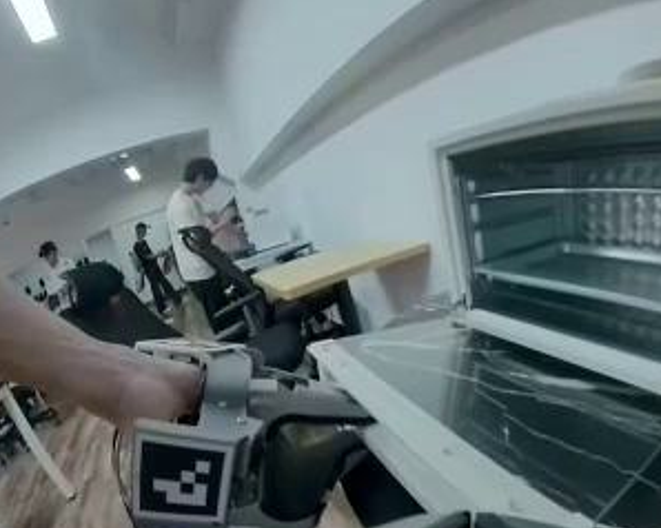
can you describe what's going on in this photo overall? it's a white-walled room seen from close to a gripper, with a countertop-style oven standing open on the right. a yellowish table sits further back, and a few people are standing around in the background. there's a wood-look floor and bright ceiling lights.
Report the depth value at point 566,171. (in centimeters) About 43.9 centimeters
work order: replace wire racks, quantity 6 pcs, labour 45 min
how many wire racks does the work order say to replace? 6 pcs
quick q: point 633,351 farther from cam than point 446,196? No
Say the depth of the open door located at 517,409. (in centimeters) About 25.4 centimeters
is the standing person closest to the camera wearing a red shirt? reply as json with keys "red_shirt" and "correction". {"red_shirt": false, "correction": "the shirt is white, not red"}
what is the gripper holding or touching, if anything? no held object visible; it's right by the oven door's edge
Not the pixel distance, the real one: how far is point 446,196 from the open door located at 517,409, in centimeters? About 28.3 centimeters
